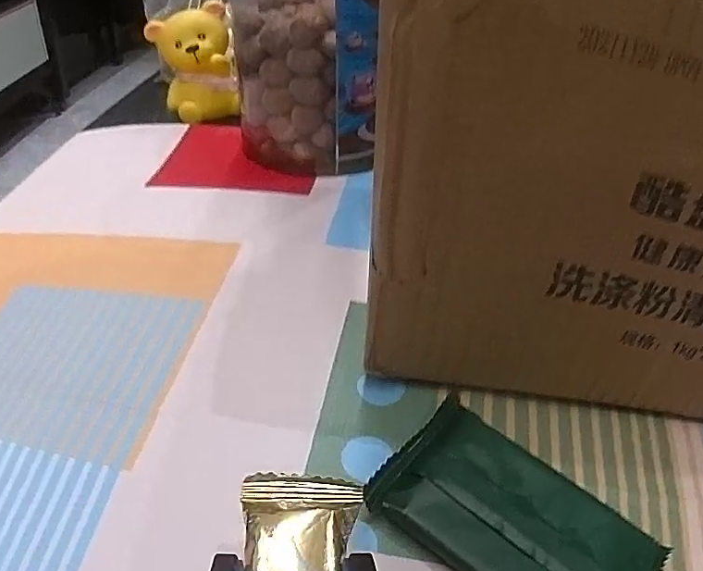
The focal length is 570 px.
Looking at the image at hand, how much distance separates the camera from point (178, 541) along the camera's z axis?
0.151 m

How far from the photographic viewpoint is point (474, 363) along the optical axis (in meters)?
0.187

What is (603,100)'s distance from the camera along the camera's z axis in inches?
4.95

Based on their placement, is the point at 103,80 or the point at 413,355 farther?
the point at 103,80

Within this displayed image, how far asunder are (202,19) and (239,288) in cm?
22.2

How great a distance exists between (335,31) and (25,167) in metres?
1.289

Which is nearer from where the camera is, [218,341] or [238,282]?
[218,341]

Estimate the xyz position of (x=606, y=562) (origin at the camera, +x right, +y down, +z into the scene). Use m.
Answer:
(0.079, 0.077, 0.144)

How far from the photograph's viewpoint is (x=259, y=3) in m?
0.268

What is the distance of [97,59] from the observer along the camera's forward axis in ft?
6.072

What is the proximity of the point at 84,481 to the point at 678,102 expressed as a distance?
0.208 m

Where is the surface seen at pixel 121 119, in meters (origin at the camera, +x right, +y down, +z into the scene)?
(-0.168, -0.134, 0.399)

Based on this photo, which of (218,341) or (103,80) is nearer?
(218,341)

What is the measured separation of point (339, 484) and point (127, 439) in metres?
0.089

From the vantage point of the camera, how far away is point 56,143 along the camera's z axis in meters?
1.355

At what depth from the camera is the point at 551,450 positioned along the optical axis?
0.184 m

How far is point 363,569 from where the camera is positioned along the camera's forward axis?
10.1 cm

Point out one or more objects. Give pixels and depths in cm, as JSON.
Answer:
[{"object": "dark green packet", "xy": [511, 534], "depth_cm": 14.9}, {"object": "cardboard box", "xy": [650, 187], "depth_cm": 13.8}, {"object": "yellow bear toy", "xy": [195, 62], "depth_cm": 36.0}]
